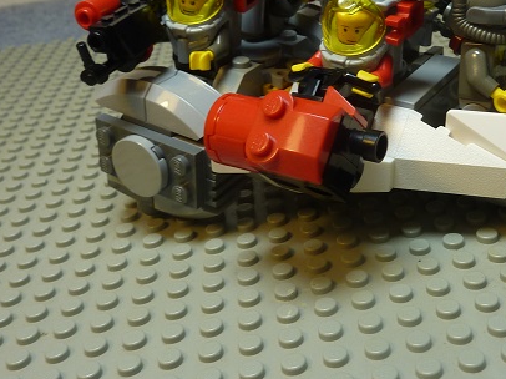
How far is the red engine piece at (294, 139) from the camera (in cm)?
15.8
